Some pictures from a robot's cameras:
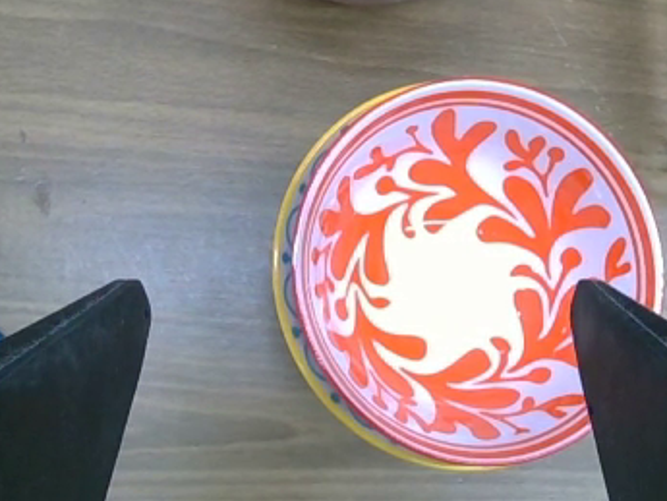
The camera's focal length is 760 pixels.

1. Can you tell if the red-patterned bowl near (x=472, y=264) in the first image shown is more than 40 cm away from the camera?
No.
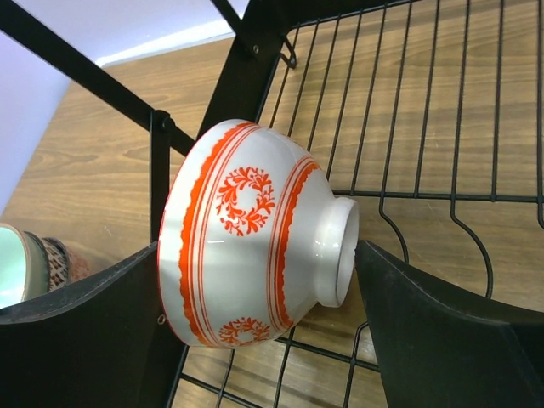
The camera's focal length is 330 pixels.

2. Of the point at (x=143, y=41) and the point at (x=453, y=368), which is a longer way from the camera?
The point at (x=143, y=41).
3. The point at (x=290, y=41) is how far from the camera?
29.7 cm.
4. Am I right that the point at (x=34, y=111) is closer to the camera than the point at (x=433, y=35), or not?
No.
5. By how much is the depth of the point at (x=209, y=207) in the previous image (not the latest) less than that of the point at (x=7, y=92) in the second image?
19.8 cm.
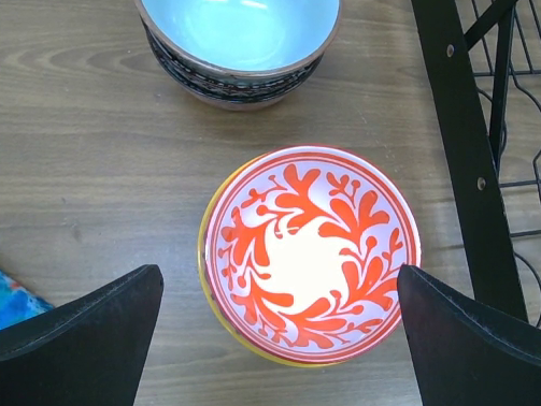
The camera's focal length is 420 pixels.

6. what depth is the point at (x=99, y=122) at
31.2 cm.
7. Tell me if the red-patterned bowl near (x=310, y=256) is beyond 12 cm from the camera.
Yes.
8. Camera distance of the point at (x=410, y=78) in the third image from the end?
31.4 cm.
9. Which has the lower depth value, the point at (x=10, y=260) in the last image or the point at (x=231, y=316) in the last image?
The point at (x=231, y=316) in the last image.
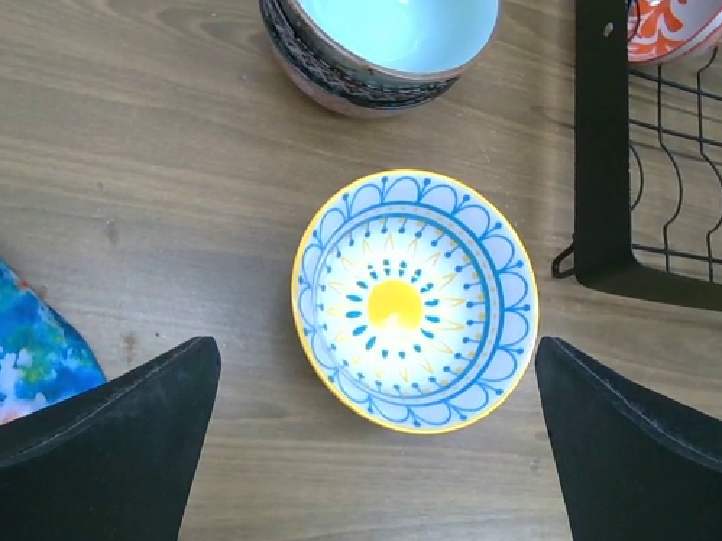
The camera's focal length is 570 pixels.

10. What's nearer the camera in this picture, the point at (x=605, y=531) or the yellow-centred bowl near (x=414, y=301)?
The point at (x=605, y=531).
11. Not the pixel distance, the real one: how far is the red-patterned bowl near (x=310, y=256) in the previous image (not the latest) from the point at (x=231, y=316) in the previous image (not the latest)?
7.3 cm.
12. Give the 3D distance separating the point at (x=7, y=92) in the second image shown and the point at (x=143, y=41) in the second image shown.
23.4 cm.
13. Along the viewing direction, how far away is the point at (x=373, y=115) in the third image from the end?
23.7 cm.
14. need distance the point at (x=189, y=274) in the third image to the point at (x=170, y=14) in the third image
16.2 cm.
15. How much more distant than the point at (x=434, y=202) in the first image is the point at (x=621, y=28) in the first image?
6.3 cm.
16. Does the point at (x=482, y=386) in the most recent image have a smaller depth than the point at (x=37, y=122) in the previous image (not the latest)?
Yes.
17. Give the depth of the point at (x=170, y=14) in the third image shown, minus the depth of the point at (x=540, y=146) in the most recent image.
-12.7 cm.
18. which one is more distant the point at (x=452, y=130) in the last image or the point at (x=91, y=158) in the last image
The point at (x=452, y=130) in the last image.
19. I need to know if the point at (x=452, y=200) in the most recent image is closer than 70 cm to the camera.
Yes.
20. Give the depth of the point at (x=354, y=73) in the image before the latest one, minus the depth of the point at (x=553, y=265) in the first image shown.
7.6 cm.
